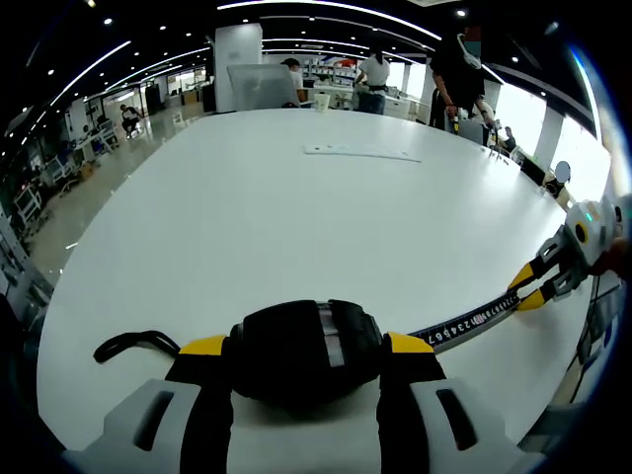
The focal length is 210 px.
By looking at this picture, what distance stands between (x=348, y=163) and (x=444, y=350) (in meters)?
0.36

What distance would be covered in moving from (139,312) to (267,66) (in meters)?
1.25

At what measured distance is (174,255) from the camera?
0.700ft

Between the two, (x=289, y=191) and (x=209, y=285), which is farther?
(x=289, y=191)

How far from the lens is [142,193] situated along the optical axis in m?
0.32

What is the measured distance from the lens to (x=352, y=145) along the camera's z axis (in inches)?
19.03

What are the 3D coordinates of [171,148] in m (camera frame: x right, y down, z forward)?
(-0.450, -0.296, 0.507)

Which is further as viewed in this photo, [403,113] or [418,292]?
[403,113]

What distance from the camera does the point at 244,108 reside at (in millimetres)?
867

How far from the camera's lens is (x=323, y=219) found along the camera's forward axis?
268mm

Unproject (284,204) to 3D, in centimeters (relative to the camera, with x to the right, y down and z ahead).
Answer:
(-3.8, -5.1, 28.6)

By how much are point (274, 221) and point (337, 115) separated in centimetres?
75.9

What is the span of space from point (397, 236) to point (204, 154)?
461 millimetres

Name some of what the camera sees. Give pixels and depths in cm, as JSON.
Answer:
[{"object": "white power strip", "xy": [361, 151], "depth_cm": 46.0}, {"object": "black tape measure case", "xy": [305, 350], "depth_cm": 7.5}]

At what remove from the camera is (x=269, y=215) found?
26.8 centimetres

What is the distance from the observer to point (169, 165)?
0.40 m

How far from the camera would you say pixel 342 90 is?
7.898ft

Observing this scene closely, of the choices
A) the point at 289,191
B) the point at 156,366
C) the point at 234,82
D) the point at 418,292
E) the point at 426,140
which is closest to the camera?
the point at 156,366
